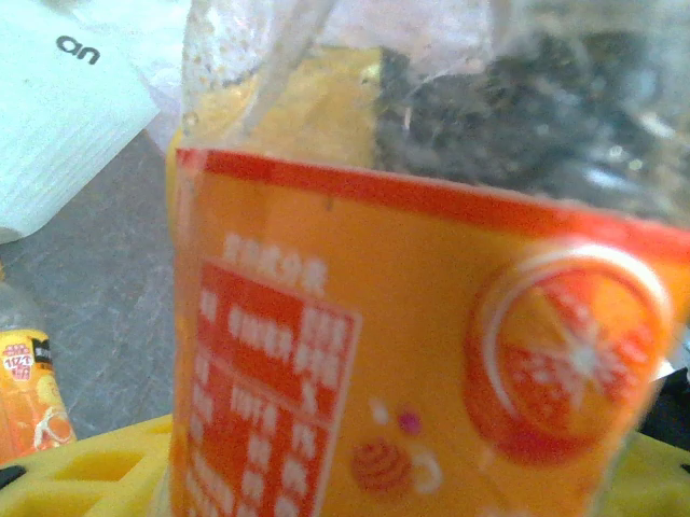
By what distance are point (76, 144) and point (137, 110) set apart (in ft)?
0.177

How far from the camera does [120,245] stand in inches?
19.98

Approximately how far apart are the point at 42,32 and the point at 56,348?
0.863ft

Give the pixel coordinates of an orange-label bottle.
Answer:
(431, 357)

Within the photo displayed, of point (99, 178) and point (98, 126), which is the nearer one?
point (98, 126)

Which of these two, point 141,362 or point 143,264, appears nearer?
point 141,362

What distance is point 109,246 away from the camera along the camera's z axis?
0.493 metres

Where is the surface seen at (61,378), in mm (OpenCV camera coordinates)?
(-241, 103, 364)

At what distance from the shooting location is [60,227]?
0.454 m

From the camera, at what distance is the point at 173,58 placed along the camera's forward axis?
0.923 feet

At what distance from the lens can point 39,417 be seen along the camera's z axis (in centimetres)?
28.0

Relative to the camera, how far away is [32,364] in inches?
11.65

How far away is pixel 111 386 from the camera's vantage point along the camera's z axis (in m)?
0.395

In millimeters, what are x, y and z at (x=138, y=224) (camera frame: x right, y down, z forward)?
(-263, -46, 552)

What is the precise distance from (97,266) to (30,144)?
19.1 cm

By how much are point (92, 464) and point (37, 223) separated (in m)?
0.425

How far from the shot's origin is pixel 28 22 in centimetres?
23.5

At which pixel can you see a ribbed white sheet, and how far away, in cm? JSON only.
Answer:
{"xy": [65, 120], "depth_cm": 29.4}

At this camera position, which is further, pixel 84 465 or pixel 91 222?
pixel 91 222
